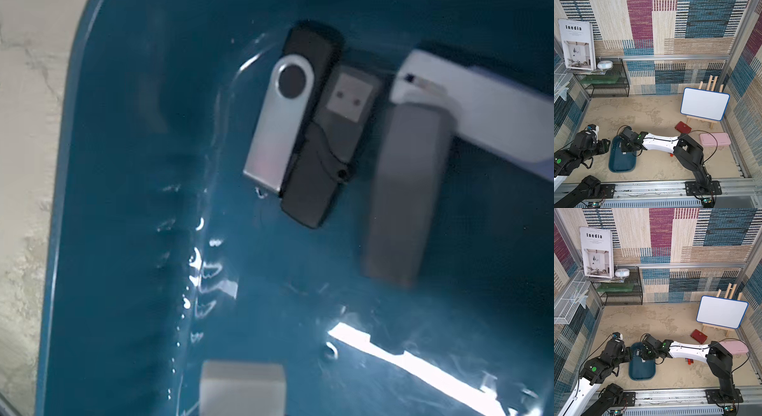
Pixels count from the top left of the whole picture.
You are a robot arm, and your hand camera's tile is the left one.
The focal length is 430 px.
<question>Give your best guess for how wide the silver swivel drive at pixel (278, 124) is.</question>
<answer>1.8 cm</answer>
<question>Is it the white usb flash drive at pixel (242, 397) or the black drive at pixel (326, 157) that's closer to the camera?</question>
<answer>the white usb flash drive</answer>
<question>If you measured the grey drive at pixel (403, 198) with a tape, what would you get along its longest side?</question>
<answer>5.3 cm</answer>
